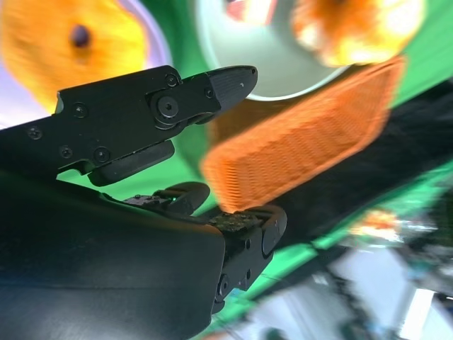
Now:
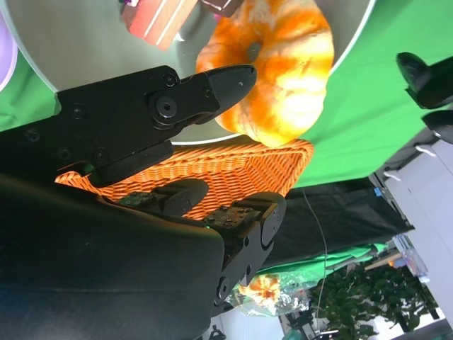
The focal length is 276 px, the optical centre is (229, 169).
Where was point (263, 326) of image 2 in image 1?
[384, 265]
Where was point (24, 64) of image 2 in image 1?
hidden
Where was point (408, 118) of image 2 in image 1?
out of view
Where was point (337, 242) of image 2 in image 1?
[441, 154]
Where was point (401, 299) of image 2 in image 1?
out of view
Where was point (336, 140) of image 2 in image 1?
[416, 46]
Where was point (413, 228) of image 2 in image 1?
out of view
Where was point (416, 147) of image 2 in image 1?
out of view
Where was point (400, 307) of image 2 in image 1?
out of view
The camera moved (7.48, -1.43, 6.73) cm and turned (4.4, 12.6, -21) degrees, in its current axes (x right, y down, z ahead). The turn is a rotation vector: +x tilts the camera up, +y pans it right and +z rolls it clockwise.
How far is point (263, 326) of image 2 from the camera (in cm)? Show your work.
Same point in image 1: (384, 265)
Lens distortion: small
With the camera's turn undone = (384, 265) rotated by (-4.4, -12.6, 21) degrees = (272, 318)
Disparity in x = 272 - 263 = 9 px, too small to triangulate
Depth by eye: about 178.5 cm
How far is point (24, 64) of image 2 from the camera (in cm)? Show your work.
Same point in image 1: hidden, so can't triangulate
Depth by eye: about 22.1 cm
